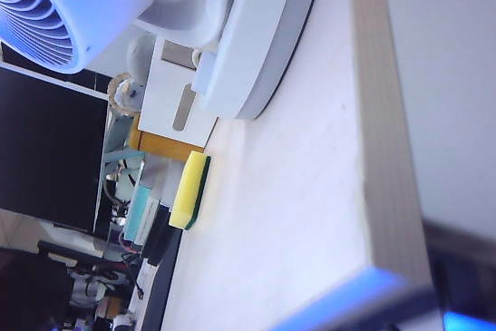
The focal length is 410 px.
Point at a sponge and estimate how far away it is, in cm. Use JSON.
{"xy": [191, 187], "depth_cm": 60.0}
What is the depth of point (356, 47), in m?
0.202
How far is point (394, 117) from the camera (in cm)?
17.7
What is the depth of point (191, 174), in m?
0.608
